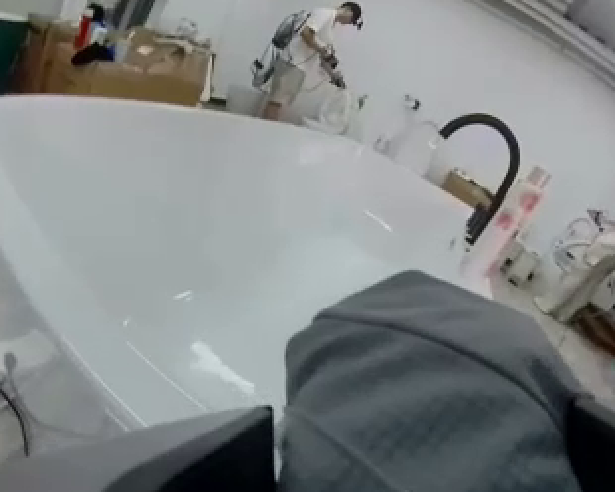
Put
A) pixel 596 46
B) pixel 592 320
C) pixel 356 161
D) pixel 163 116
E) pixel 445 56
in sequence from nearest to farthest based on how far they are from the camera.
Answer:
pixel 163 116
pixel 356 161
pixel 596 46
pixel 592 320
pixel 445 56

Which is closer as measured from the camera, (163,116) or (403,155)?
(163,116)

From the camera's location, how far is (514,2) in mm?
1961

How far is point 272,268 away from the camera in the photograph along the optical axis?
104.0 centimetres

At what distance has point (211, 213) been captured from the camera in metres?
0.80

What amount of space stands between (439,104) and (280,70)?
1.65 metres

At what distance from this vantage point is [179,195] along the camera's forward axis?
2.269ft

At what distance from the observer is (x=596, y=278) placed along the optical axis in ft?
5.64

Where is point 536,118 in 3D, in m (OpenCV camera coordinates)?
(2.287, -1.450, 2.395)

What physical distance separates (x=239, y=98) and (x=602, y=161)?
4011 millimetres

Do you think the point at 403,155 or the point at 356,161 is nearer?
the point at 356,161

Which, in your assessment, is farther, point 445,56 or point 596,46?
point 445,56

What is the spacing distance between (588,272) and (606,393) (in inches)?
43.60

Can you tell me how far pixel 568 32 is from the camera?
70.14 inches

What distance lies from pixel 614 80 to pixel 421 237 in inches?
123.38

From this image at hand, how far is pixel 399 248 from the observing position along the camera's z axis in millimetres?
1311

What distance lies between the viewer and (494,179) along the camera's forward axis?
2.74m

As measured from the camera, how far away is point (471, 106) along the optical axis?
270.1cm

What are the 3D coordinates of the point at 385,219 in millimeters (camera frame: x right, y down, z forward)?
(350, -126, 1343)

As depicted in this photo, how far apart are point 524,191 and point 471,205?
2195 millimetres

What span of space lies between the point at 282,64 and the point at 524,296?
304.4 centimetres

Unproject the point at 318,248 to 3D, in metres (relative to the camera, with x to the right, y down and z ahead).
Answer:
(0.043, 0.012, 1.266)

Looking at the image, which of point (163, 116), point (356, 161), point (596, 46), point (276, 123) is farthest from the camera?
point (596, 46)
